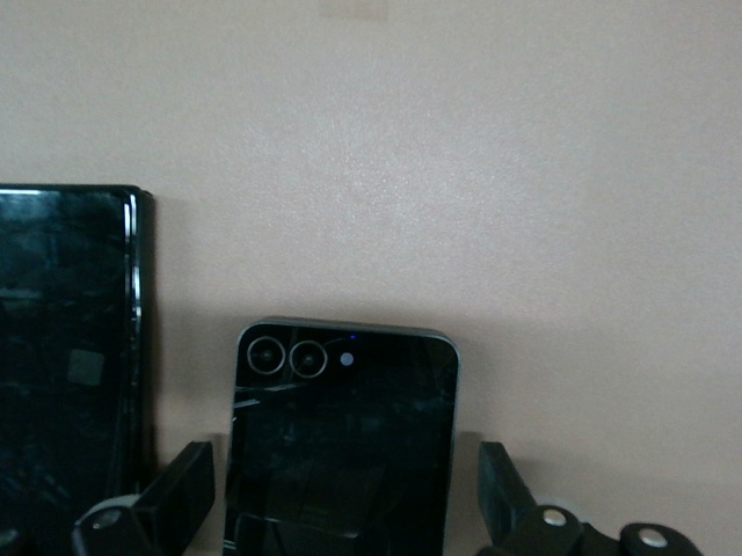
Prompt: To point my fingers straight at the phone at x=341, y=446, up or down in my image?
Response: up

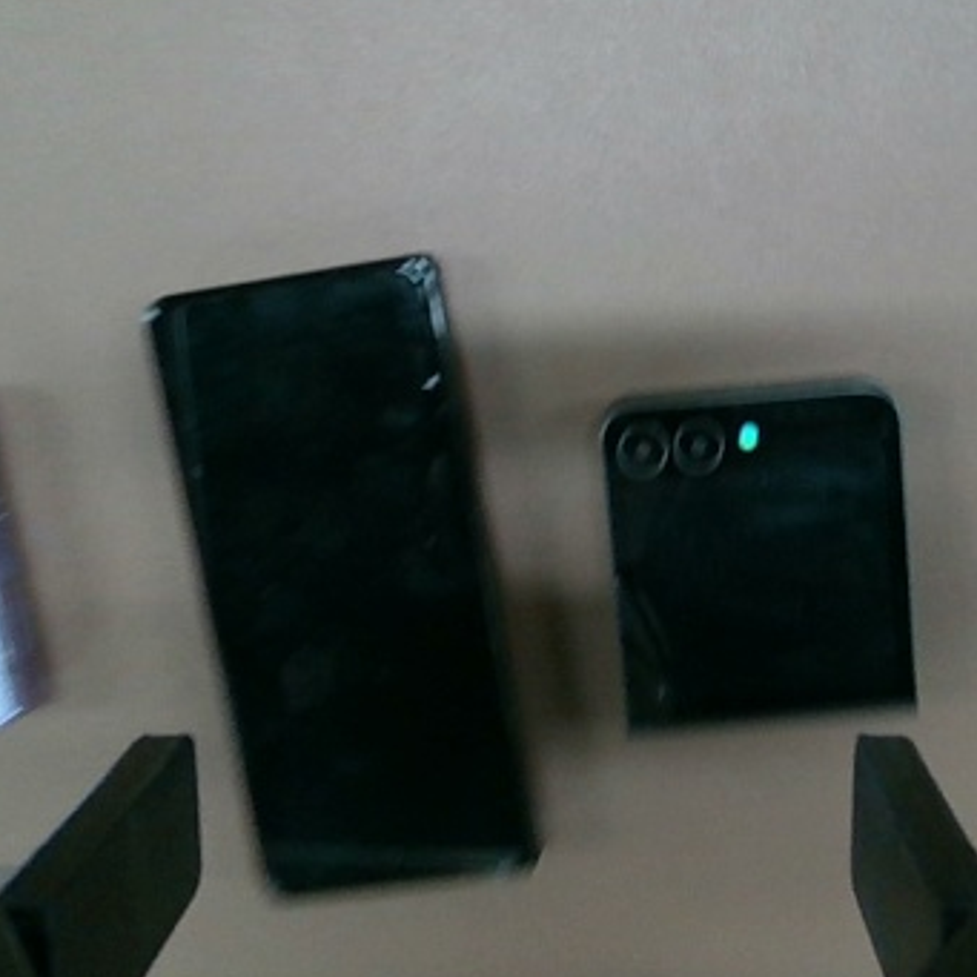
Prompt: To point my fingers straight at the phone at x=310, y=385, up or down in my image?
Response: up

